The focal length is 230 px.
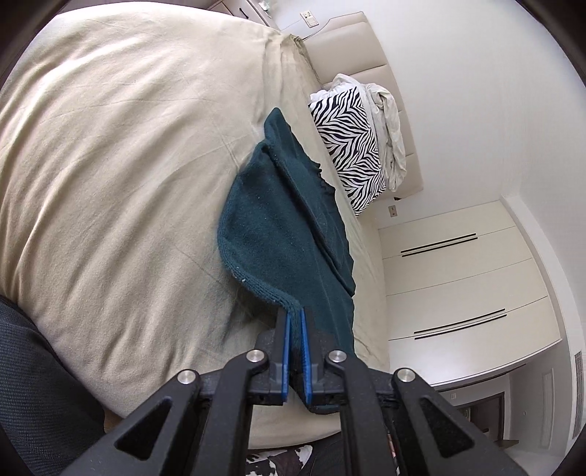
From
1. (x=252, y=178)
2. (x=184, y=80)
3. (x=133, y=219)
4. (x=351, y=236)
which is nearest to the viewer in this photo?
(x=133, y=219)

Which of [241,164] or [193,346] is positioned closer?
[193,346]

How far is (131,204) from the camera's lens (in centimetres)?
11.2

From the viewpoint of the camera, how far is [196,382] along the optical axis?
0.206ft

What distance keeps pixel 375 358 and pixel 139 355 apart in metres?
0.85

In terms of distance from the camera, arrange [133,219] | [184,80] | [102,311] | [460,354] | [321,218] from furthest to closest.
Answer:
[460,354] > [321,218] > [184,80] > [133,219] > [102,311]

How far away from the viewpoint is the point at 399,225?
2.44 m

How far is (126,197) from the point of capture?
10.9 centimetres

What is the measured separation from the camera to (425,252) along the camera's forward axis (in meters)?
2.09

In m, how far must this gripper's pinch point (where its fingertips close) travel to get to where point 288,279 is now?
0.16

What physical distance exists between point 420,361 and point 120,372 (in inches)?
79.93

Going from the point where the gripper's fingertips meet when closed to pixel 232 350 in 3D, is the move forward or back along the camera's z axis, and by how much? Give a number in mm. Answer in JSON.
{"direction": "forward", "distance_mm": 41}

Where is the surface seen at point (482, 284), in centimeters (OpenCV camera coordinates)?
(180.1, 28.3, 157.9)

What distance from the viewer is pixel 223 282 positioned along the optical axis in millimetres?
180

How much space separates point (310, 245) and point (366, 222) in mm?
975

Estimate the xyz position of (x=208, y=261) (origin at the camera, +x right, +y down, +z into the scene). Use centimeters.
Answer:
(-6.7, 0.6, 16.9)

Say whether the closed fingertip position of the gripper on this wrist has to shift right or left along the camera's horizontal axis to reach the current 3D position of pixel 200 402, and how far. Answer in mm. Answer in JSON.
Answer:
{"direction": "left", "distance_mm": 31}

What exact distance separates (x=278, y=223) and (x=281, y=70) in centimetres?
53.1

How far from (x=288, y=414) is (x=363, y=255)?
2.431 feet

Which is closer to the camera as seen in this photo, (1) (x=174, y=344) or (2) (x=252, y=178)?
(1) (x=174, y=344)

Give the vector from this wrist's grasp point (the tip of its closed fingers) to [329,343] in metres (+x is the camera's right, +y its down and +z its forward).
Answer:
(0.016, 0.004, -0.038)

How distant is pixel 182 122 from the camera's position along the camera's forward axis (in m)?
0.15

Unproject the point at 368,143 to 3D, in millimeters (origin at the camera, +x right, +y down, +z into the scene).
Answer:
(325, -483, 859)

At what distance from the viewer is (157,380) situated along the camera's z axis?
0.343 feet

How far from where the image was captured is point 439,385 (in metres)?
1.32

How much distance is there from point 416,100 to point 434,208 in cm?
126.6
